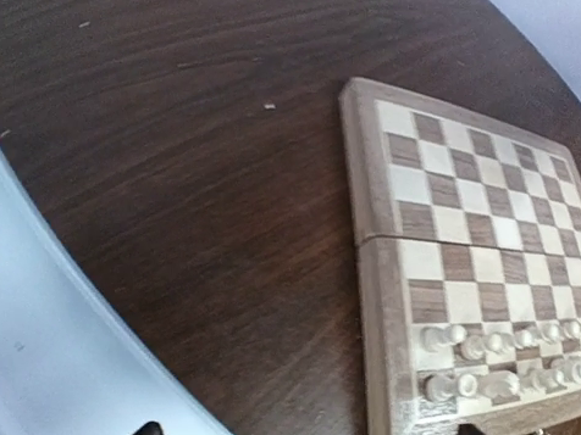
What's the camera depth reading for the point at (197, 199)? That's 10.4 in.
Give me the direct distance from the point at (61, 254) to the point at (394, 166). Looks like 9.0 in.
Give the depth of the point at (11, 135) relative to the camera. Its depth is about 9.5 in.
Which of these is closer to the viewer: the point at (526, 84) or the point at (409, 113)? The point at (409, 113) is nearer the lens.
How far is the point at (394, 166) from where the picture was taken? 11.5 in.
Is the point at (316, 162) in front of the point at (61, 254), as seen from the camera? No.
How much distance lies between the point at (11, 135) and the point at (409, 113), point to point? I get 12.1 in.
